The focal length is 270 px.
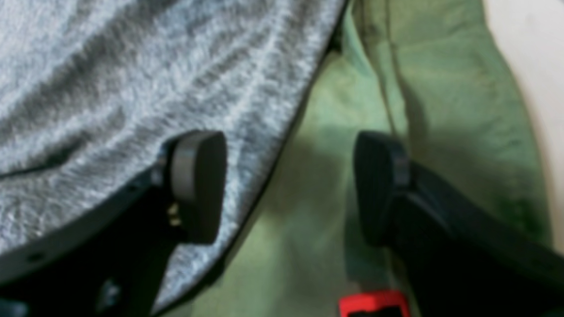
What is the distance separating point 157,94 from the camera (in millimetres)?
137

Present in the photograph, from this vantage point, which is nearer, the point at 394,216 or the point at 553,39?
the point at 394,216

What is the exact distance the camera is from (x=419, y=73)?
123mm

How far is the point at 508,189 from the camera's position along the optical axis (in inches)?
4.23

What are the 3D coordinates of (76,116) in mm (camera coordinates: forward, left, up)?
(140, 104, 21)

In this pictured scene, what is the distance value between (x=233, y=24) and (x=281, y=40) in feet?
0.096

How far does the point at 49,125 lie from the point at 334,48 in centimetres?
14.8

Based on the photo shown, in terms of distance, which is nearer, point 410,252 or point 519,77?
point 410,252

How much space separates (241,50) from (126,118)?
2.62 inches

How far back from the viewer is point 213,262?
0.118 meters

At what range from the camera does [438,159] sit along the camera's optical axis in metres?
0.115

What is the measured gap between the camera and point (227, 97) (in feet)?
0.429

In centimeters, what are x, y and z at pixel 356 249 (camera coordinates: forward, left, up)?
(11.2, -3.1, -3.8)

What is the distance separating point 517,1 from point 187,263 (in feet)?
0.619

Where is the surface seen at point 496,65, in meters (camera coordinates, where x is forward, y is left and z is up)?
(0.118, -0.094, 0.041)

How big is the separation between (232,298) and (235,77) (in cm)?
10.0

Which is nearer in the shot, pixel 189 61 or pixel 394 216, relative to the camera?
pixel 394 216

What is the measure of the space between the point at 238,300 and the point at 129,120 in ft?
0.327

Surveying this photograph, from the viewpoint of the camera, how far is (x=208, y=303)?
0.117 meters

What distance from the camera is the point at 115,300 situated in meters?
0.063

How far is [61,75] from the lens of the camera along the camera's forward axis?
14.0cm
